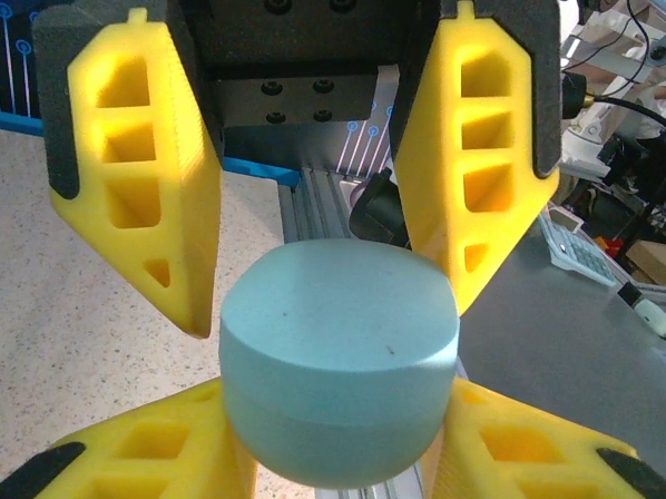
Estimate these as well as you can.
Depth of pixel column 284, row 199 from the viewer, in m? A rough figure will do.
Around 0.63 m.
What's the front-to-back distance from pixel column 431, row 329 to pixel column 306, row 91, relative to the camera, in m? A rough figure will do.
Around 0.07 m.
For this image, is pixel column 429, row 62 less than 0.2 m away from the camera?
Yes.
Please give distance of pixel column 48, row 59 from pixel column 284, row 199. I need it in m. A rough figure will do.
Around 0.55 m.
distance camera pixel column 48, row 59
I need it in m. A rough figure will do.
Around 0.08 m.
What's farther from the viewpoint: pixel column 597, row 169 or pixel column 577, row 265?
Pixel column 597, row 169.
